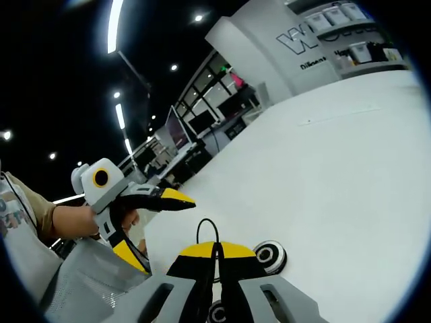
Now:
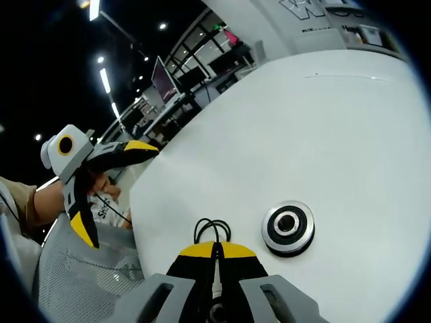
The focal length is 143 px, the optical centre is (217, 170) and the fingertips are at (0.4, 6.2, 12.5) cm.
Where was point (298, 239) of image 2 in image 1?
[272, 264]
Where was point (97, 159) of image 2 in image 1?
[132, 197]
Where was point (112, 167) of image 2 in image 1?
[145, 207]
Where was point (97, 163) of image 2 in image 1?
[130, 200]
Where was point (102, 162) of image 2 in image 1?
[135, 201]
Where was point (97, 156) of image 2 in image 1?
[131, 194]
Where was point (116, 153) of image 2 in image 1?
[152, 198]
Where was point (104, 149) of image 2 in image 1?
[138, 189]
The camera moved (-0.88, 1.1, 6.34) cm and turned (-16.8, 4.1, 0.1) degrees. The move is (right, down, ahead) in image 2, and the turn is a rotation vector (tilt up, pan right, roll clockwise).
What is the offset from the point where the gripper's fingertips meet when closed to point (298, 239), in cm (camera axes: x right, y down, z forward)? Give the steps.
Match in image 1: (272, 264)
Lens distortion: noticeable, but triangulation still works here
Without the rotation = (272, 264) rotated by (16.8, -4.1, -0.1) degrees = (254, 211)
Disparity in x = 254 - 298 = -44 px
Pixels from centre = 254 - 217 = 37 px
Depth = (focal length * move right - pixels from centre * move ahead) / disparity = (143 * (-0.88) - 37 * 6.34) / (-44) = (-125.84 - 234.58) / (-44) = -360.42 / (-44) = 8.2 cm
Right of the camera ≈ 5.8 cm
Down from the camera ≈ 5.0 cm
Offset = (right, down, depth) - fingertips = (5.8, 5.0, 8.2) - (0.4, 6.2, 12.5) = (5.4, -1.2, -4.3) cm
If I closed now, would that point be between the fingertips? no
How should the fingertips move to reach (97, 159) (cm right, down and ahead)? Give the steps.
Match in image 1: (132, 197)
Lens distortion: too large to triangulate
Depth ≈ 15.4 cm
Right of the camera ≈ -17.5 cm
Down from the camera ≈ -1.5 cm
Offset = (right, down, depth) - fingertips = (-17.5, -1.5, 15.4) - (0.4, 6.2, 12.5) = (-17.9, -7.7, 2.9) cm
If I closed now, would that point be between the fingertips? no
